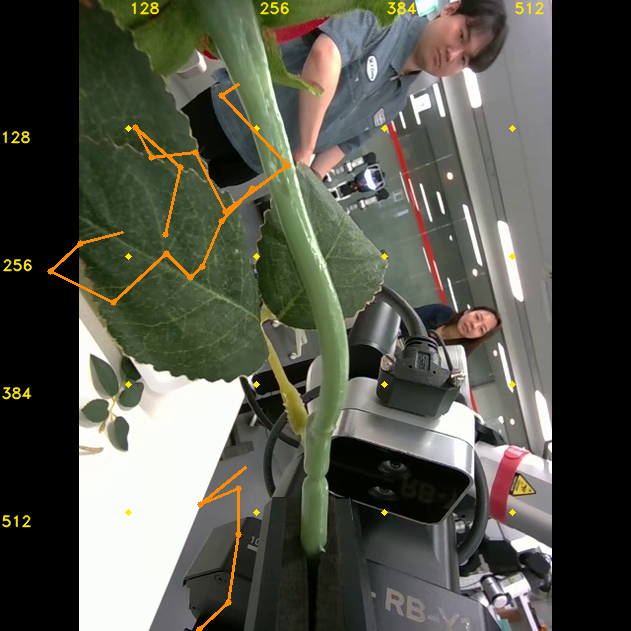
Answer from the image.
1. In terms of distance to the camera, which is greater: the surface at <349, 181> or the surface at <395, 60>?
The surface at <349, 181>.
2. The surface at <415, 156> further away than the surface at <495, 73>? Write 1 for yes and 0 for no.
1
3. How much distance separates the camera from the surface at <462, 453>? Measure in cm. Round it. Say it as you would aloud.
Eleven centimetres.
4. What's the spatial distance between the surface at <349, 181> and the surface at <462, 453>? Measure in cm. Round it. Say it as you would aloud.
Four hundred thirty-two centimetres.
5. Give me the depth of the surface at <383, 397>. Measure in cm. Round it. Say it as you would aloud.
Eleven centimetres.
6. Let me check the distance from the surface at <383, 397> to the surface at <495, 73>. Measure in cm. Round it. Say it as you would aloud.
Four hundred seventy-one centimetres.
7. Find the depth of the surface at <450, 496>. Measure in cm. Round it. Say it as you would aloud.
Eleven centimetres.
